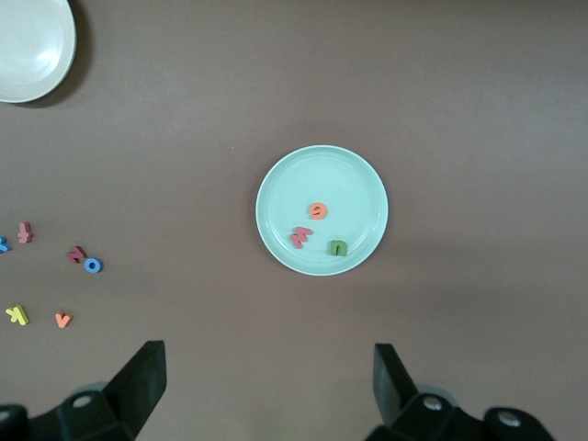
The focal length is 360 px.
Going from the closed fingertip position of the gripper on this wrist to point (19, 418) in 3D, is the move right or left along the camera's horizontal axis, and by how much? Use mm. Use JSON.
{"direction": "left", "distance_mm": 64}

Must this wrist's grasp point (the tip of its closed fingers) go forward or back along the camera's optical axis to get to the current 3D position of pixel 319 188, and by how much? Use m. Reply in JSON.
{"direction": "forward", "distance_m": 0.383}

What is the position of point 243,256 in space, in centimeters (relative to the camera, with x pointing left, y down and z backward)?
(8.6, 5.6, -57.5)

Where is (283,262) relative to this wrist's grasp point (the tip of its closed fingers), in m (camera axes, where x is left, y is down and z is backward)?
(0.009, 0.003, -0.387)

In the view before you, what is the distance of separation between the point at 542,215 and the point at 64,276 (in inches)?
30.71

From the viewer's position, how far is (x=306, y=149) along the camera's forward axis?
0.517 m

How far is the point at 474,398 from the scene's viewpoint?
0.616m

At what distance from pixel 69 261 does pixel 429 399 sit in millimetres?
630

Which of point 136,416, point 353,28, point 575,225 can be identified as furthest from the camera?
point 575,225

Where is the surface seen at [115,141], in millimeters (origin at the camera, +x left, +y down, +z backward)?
(279, -125, -544)

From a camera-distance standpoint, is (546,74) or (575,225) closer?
(546,74)

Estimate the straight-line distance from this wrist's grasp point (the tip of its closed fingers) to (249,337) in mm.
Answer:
464

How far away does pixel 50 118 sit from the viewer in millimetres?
538

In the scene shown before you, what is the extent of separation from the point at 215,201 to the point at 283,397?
1.187ft

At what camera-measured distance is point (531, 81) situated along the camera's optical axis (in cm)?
51.9

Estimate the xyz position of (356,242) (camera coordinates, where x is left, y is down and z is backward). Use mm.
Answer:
(-95, 32, -560)

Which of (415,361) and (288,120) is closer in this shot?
(288,120)

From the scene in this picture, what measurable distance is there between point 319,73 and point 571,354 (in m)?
0.624

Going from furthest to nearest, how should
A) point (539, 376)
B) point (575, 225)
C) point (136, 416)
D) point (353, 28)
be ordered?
point (539, 376) → point (575, 225) → point (353, 28) → point (136, 416)

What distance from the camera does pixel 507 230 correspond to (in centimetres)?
56.1

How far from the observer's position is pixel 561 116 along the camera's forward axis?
0.528 metres

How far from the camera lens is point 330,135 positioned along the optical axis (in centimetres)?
53.8

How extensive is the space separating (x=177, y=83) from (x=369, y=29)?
0.957 ft

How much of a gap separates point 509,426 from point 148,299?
0.589m

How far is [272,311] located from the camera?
1.944 feet

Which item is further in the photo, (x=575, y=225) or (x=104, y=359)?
(x=104, y=359)

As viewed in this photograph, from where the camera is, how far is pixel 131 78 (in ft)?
1.727
